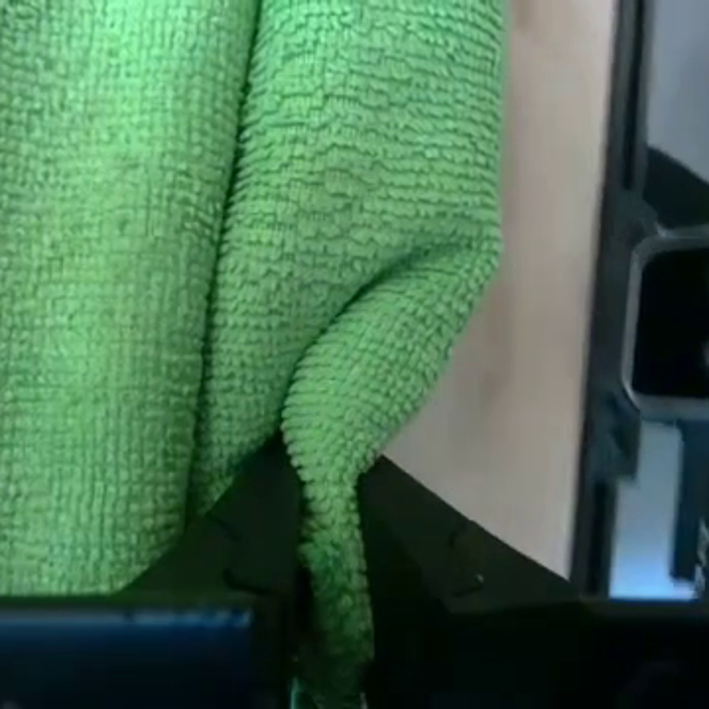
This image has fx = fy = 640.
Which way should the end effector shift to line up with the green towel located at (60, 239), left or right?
left
